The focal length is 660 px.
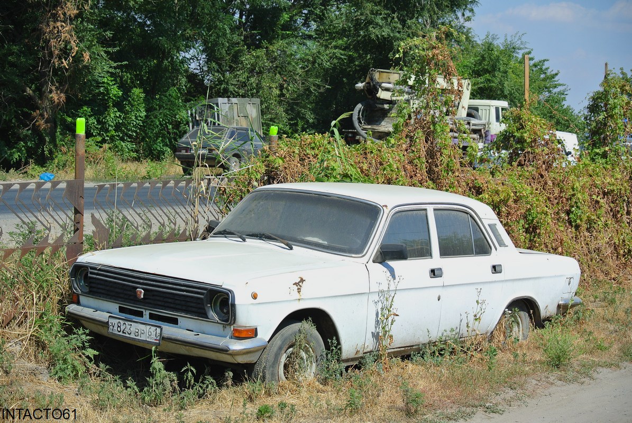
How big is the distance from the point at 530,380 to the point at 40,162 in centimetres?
2283

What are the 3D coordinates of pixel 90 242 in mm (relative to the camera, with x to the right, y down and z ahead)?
(-2242, 312, 6539)

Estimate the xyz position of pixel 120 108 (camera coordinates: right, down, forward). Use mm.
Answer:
(-8495, -4466, 28594)

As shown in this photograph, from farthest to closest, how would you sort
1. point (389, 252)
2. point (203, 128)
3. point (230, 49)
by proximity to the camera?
point (230, 49) → point (203, 128) → point (389, 252)

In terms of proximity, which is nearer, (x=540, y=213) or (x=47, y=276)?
(x=47, y=276)

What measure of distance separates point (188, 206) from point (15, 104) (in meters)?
19.4

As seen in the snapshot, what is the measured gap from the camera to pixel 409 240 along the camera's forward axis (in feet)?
18.6

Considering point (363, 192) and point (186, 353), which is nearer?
point (186, 353)

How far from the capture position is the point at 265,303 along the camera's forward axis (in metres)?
4.47

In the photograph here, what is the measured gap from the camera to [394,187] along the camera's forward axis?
6.52m

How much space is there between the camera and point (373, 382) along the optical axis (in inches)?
195

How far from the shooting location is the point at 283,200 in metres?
5.92

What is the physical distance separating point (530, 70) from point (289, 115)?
2176 cm

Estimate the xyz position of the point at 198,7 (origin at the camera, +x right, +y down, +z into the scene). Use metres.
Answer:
(-5.25, -9.08, 29.33)

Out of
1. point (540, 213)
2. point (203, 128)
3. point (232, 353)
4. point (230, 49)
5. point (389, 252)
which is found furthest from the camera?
point (230, 49)

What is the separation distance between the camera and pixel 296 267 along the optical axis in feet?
15.9

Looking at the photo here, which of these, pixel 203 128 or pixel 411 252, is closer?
pixel 411 252

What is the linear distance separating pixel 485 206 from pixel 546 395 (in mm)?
1961

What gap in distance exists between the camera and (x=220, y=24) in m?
30.6

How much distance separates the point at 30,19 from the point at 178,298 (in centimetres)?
2185

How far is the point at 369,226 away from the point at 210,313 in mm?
1626

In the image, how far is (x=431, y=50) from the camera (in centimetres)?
936

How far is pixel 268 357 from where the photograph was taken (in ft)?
15.0
